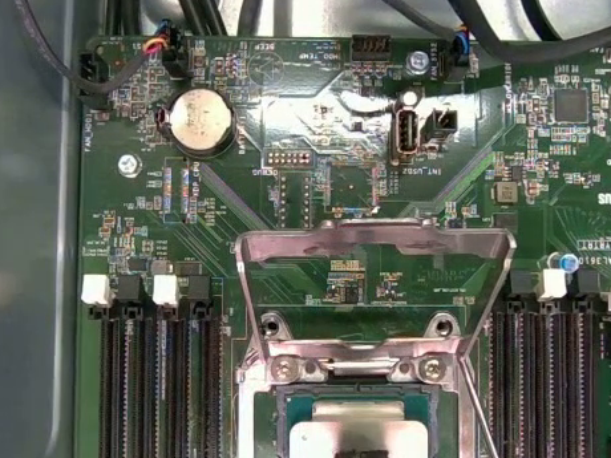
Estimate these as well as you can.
Hey, which is nearer the camera, point (3, 373) or the cpu at pixel (356, 433)?

point (3, 373)

Work out how far point (368, 206) is from the camera's viewpoint. (Unit: mm)

173

Range to the green motherboard at pixel (307, 170)? (Unit: mm)

175

Say the depth of point (166, 80). (Unit: mm)

179

I'd like to know the distance between the cpu at pixel (356, 433) and point (173, 98). (Unit: mm)

120

